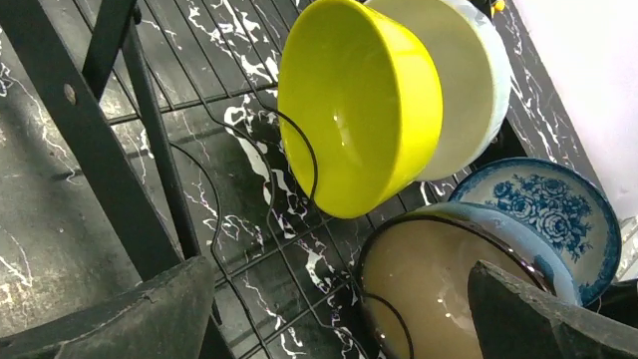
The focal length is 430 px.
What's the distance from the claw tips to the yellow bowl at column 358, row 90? 0.150 m.
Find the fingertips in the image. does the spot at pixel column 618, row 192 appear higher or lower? Higher.
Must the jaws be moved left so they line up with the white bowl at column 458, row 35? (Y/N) N.
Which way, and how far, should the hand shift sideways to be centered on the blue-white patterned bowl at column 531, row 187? 0.144 m to the right.
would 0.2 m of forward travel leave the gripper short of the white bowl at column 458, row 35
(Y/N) N.
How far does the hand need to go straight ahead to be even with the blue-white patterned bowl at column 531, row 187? 0.145 m.
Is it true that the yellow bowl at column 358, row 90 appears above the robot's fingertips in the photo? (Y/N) Y.
